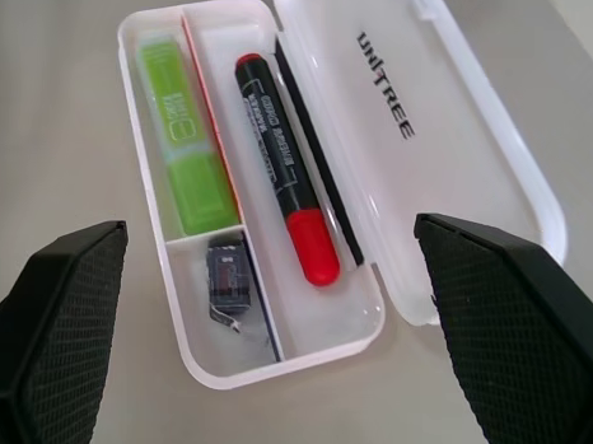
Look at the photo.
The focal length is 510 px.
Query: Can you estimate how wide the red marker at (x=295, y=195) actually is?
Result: 1.7 cm
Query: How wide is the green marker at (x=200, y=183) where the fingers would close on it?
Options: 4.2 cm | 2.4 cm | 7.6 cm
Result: 2.4 cm
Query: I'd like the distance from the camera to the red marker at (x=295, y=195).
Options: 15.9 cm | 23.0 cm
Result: 23.0 cm
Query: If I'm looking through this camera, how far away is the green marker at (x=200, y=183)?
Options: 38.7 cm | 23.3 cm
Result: 23.3 cm
